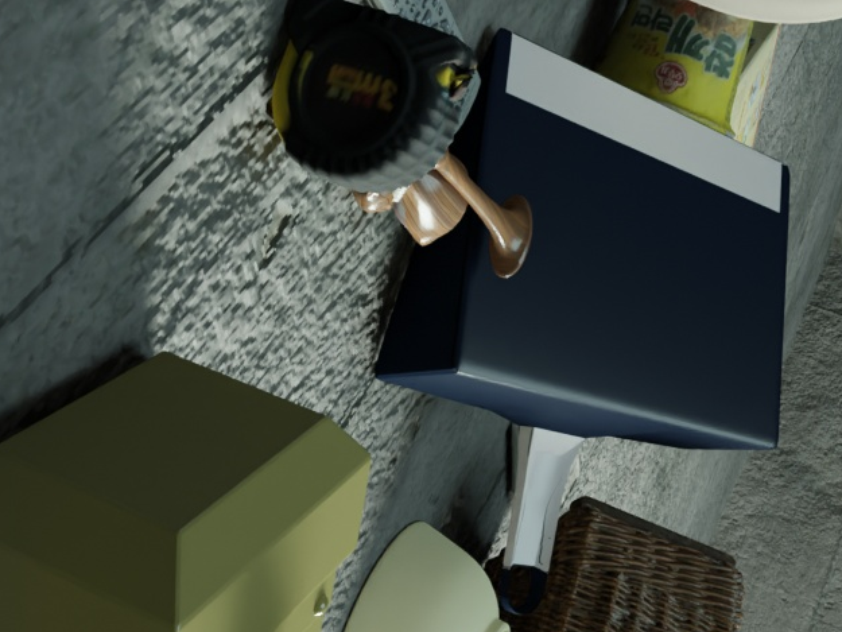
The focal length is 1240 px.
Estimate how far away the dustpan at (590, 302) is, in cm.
66.4
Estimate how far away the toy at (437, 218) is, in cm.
53.1
